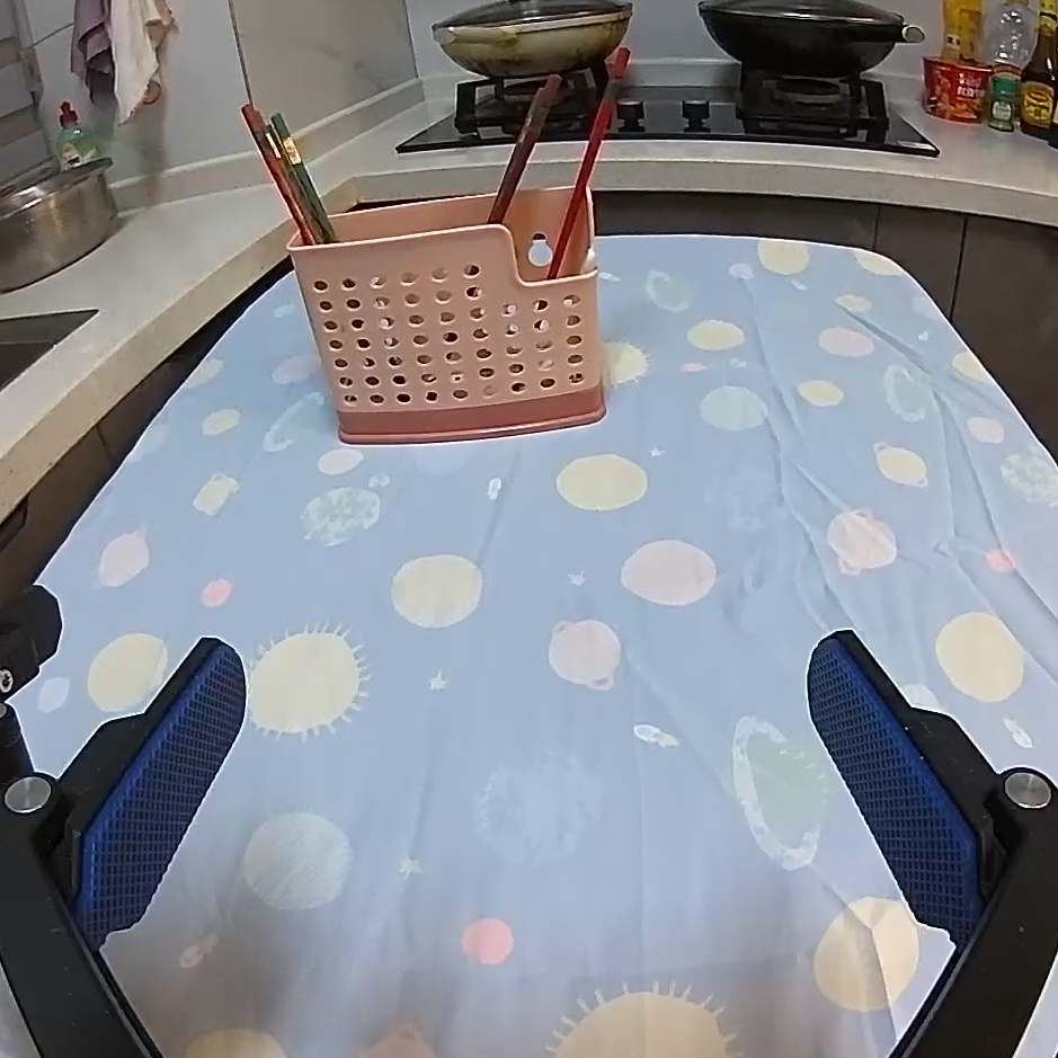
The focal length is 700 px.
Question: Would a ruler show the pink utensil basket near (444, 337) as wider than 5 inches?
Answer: yes

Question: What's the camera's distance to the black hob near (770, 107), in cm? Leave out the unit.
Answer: 90.2

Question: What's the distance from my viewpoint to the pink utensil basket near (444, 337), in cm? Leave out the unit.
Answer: 42.0

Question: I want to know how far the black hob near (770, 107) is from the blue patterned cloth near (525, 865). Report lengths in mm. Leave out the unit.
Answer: 1009

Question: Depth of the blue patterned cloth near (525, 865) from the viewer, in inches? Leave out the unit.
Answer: 9.4

